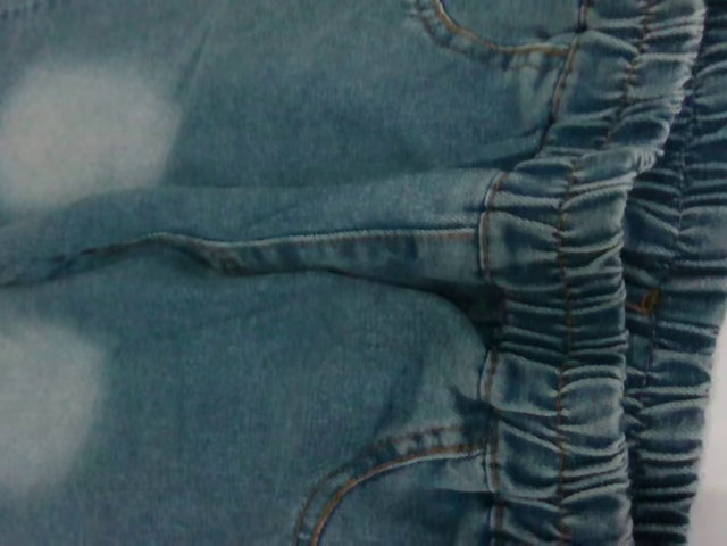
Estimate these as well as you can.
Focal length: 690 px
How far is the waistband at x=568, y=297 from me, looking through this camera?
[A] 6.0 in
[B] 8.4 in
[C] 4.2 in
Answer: [B] 8.4 in
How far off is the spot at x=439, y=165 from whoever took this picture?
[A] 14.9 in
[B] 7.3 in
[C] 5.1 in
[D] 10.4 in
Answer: [D] 10.4 in
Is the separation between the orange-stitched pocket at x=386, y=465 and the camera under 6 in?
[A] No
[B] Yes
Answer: [A] No
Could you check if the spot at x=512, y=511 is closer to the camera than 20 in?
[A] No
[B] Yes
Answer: [B] Yes
